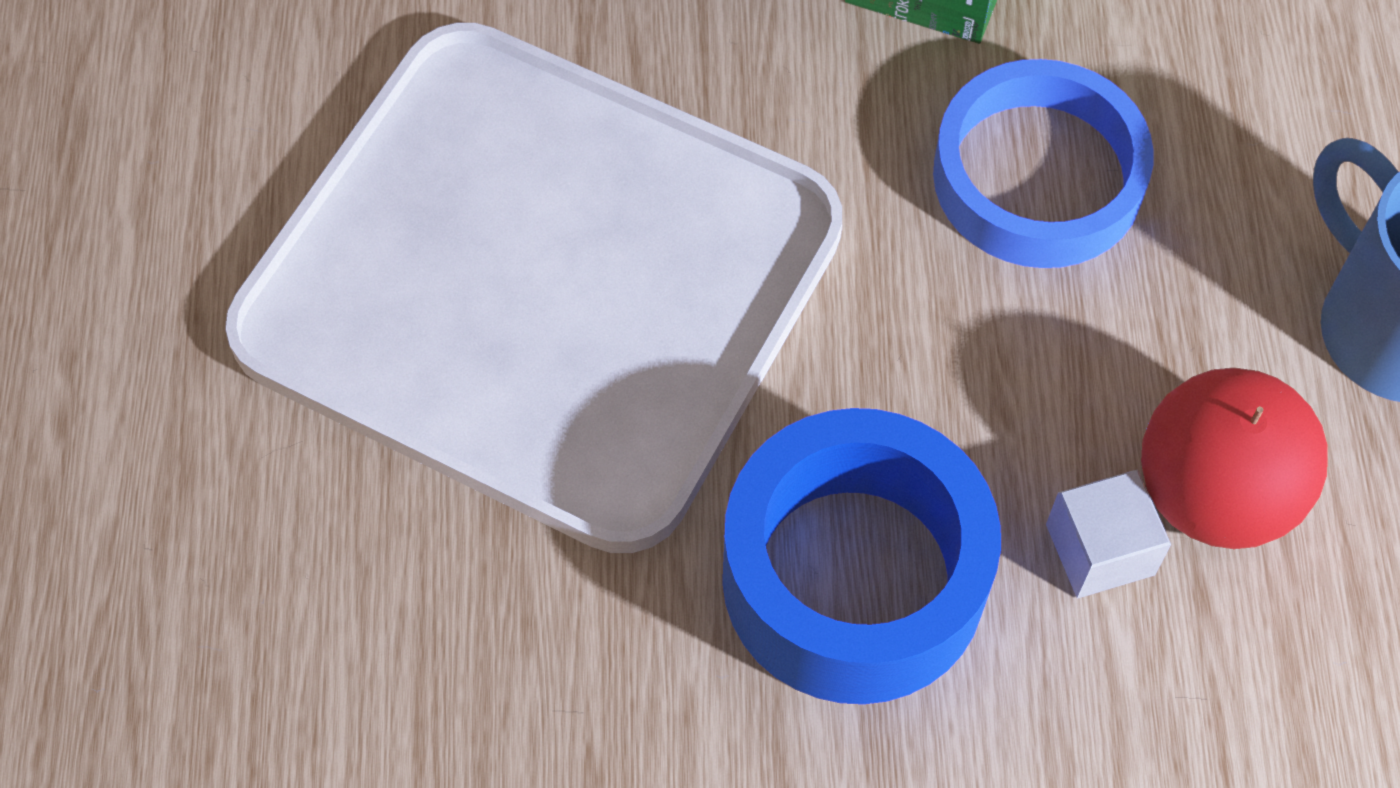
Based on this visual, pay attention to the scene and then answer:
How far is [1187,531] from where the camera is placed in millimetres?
854

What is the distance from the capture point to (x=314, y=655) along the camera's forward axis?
2.808 feet

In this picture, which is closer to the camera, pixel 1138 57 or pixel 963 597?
pixel 963 597

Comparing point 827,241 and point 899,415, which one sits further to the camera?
point 827,241

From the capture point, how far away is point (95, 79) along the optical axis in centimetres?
97.9

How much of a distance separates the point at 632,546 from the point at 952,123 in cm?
23.7

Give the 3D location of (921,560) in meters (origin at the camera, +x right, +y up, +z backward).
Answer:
(0.090, -0.068, -0.877)

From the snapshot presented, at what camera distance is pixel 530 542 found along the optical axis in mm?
879

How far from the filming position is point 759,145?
3.123 ft

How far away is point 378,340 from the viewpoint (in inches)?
36.08

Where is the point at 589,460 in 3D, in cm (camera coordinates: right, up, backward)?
(-4.6, -2.7, -89.2)

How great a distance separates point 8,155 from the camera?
0.960 m

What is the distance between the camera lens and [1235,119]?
975mm

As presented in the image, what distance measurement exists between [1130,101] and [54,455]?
485 mm

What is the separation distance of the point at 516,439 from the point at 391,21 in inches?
8.83

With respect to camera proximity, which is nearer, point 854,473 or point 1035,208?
point 854,473

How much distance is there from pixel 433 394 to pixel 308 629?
11.3cm
